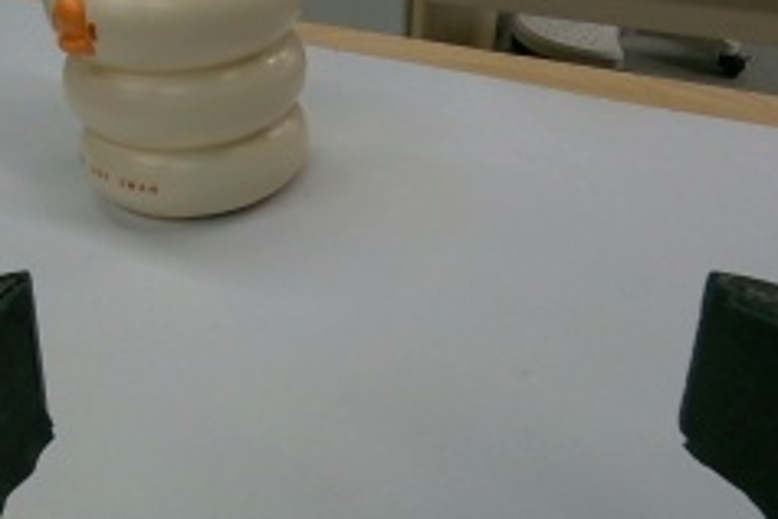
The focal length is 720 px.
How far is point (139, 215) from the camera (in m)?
0.312
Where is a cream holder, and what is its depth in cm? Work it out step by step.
Position in the image: (185, 67)
Edge pixels: (66, 98), (302, 56)
Apparent span = √((302 - 66)² + (98 - 56)²) = 240 px
Real span ≈ 9.6 cm
Distance from the camera = focal length · real span / apparent span = 720 · 9.6 / 240 = 28.8 cm
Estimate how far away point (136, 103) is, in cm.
27.0
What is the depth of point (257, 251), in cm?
28.7
